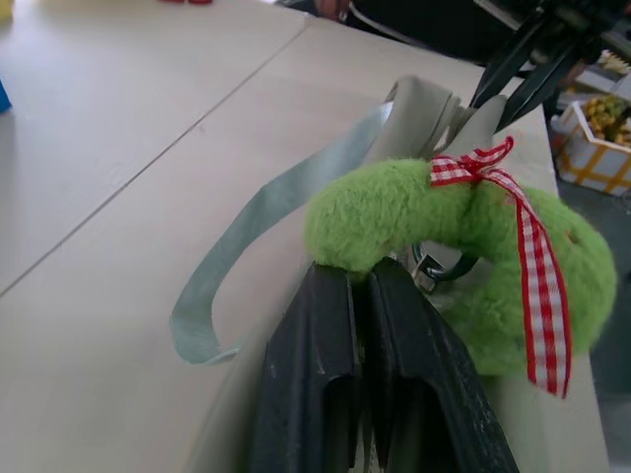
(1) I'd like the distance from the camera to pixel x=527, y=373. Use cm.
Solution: 7.4
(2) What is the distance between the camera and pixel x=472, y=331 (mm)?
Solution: 90
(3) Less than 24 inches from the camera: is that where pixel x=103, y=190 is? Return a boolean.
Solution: true
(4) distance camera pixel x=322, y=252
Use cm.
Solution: 8.4
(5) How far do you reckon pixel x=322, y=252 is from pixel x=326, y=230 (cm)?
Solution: 0.5
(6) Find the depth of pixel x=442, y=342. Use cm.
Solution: 6.5
